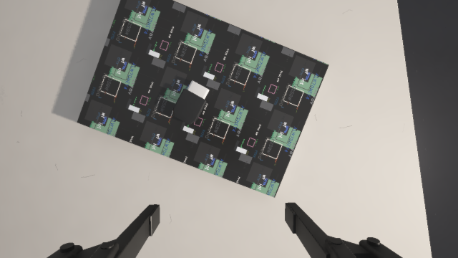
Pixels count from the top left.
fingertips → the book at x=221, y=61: 15.6 centimetres
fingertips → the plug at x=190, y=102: 12.4 centimetres
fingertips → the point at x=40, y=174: 23.6 centimetres
